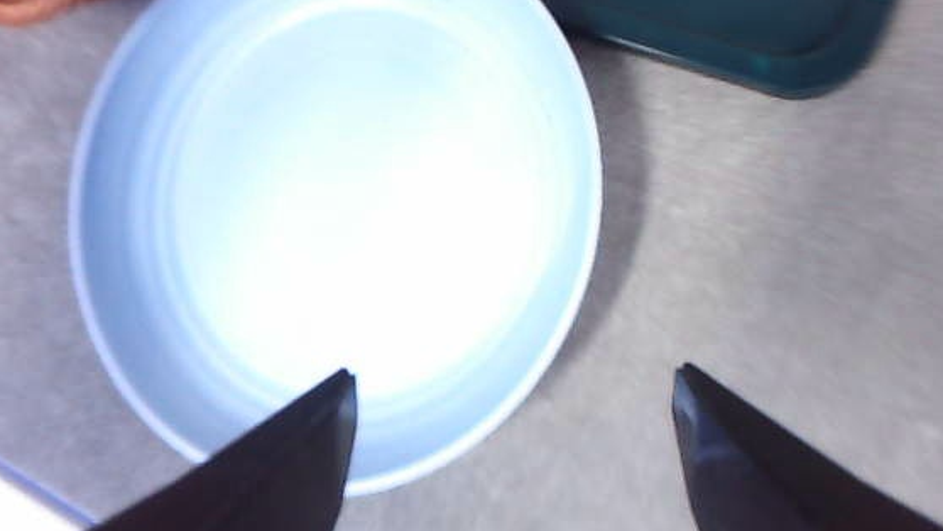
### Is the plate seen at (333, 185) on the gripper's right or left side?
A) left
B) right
A

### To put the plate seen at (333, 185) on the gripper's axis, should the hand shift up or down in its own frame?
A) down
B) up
A

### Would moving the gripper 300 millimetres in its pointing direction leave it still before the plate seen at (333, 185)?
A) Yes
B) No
B

